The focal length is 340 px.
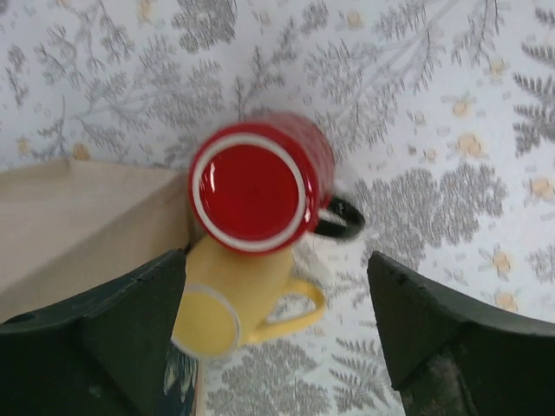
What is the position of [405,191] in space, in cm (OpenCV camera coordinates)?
(9.7, -1.6, 26.0)

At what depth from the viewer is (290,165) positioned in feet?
0.61

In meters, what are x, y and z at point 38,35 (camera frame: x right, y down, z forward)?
(-0.209, -0.153, 0.292)

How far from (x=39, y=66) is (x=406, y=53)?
0.31 m

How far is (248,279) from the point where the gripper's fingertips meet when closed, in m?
0.08

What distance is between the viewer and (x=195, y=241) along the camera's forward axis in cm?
29.9

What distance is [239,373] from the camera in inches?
14.03

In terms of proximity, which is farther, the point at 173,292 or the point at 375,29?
the point at 375,29

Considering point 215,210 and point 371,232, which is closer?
point 215,210

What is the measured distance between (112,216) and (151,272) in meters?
0.11

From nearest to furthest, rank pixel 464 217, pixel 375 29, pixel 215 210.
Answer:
pixel 215 210, pixel 375 29, pixel 464 217

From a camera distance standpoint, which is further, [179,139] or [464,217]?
[179,139]

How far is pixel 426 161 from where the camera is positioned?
9.84 inches

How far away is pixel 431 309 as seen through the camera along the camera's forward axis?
0.277 feet

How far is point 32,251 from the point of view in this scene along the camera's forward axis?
158 mm

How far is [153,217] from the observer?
0.24 metres

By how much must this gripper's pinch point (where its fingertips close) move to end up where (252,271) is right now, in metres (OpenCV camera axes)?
(-0.016, 0.022, 0.082)

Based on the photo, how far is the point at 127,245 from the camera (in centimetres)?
21.2

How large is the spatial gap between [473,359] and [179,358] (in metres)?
0.23

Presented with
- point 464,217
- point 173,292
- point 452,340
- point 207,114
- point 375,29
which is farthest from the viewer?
point 207,114

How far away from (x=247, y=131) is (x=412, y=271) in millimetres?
119

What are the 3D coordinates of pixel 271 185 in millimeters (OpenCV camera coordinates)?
(-4, -14, 194)

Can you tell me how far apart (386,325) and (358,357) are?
0.22 metres

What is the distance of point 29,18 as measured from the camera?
28.9 centimetres

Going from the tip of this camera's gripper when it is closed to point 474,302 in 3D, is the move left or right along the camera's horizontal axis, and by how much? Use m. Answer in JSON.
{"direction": "right", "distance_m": 0.053}

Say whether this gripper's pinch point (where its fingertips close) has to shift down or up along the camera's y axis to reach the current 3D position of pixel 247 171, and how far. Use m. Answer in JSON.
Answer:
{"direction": "up", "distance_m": 0.042}

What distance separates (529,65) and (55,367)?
0.28 metres
